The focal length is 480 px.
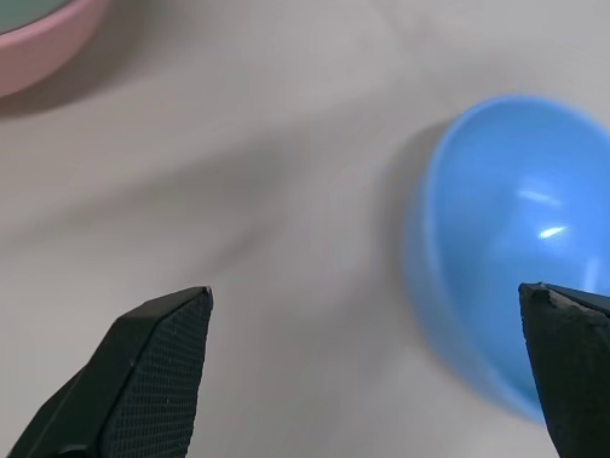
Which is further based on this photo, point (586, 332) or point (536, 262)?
point (536, 262)

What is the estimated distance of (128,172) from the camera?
0.187 meters

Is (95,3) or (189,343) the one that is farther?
(95,3)

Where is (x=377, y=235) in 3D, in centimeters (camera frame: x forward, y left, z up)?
(22.3, -3.4, -0.3)

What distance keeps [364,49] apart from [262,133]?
0.086 meters

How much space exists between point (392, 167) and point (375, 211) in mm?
28

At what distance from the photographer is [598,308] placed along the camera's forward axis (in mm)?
75

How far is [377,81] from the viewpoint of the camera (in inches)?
10.05

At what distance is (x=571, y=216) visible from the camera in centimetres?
23.8

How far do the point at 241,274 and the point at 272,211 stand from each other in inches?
1.28

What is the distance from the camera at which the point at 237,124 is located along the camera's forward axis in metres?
0.214

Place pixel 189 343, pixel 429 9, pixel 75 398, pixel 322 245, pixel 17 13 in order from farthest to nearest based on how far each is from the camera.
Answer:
pixel 429 9 → pixel 322 245 → pixel 17 13 → pixel 189 343 → pixel 75 398

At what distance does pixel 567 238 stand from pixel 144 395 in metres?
0.234

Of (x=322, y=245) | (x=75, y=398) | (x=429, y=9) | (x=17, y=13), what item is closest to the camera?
(x=75, y=398)

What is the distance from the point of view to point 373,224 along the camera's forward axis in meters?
0.224

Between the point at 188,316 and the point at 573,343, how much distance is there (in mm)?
69

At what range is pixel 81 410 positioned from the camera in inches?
2.40

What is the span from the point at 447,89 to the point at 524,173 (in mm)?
73

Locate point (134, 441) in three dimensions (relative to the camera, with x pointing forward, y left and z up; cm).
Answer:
(6.5, 2.4, -2.9)

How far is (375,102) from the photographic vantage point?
9.87 inches

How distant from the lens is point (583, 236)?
23.8cm

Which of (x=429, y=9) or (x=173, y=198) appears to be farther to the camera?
(x=429, y=9)

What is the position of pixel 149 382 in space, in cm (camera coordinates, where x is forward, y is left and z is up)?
(7.0, 2.3, -2.3)
